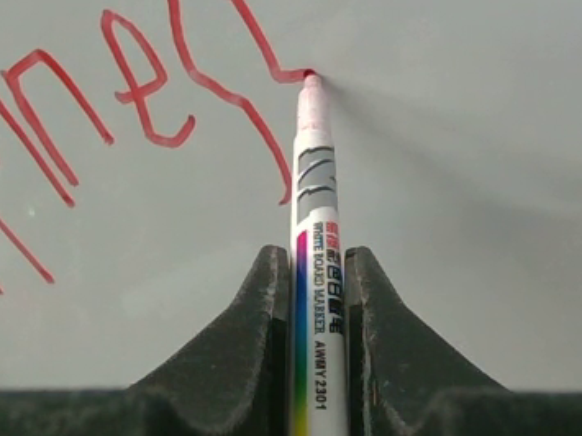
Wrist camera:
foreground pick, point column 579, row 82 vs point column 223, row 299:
Point column 579, row 82
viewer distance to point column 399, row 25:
187 mm
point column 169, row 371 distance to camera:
99 mm
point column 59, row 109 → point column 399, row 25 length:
110 mm
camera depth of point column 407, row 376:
92 mm
